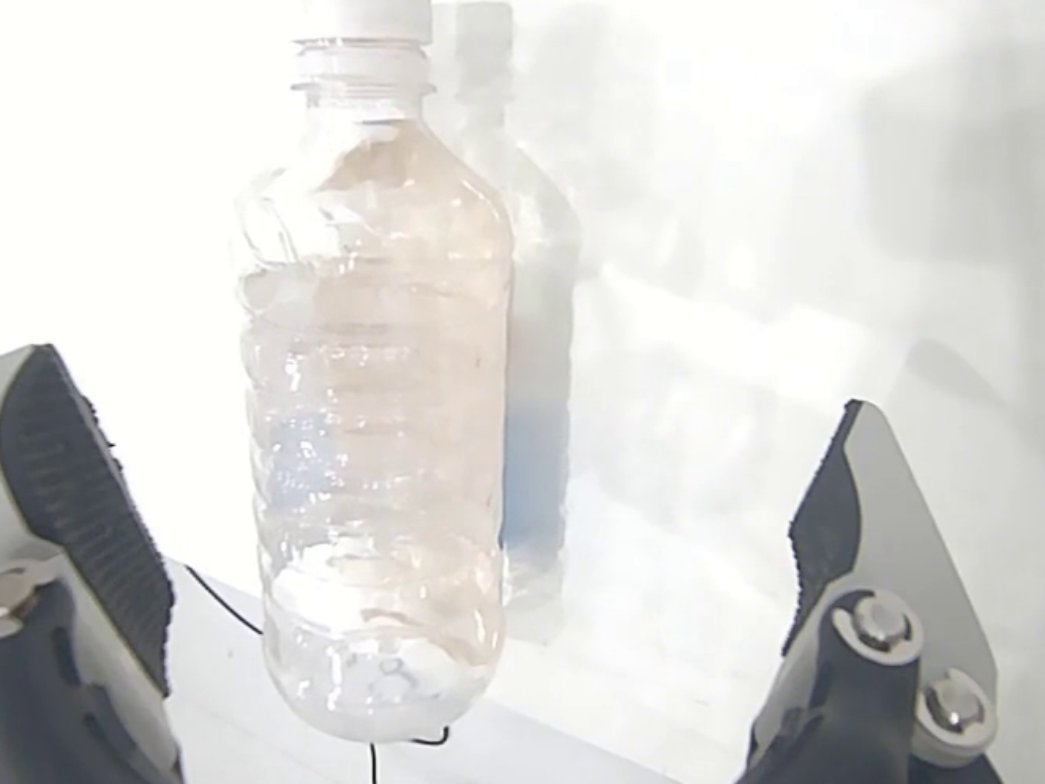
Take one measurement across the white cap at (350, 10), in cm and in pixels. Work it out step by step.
Physical size ≈ 2.6 cm
Endpoints: (302, 9), (432, 12)
Size in pixels = sqrt((432 - 302)^2 + (12 - 9)^2) = 130 px
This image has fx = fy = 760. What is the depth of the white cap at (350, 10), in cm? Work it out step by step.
Depth = focal length * physical size / size in pixels = 760 * 2.6 / 130 = 15.2 cm
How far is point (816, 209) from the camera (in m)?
0.155
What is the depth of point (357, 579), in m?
0.181
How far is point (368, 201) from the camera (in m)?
0.160
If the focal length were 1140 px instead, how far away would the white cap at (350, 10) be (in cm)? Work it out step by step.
Depth = focal length * physical size / size in pixels = 1140 * 2.6 / 130 = 22.8 cm
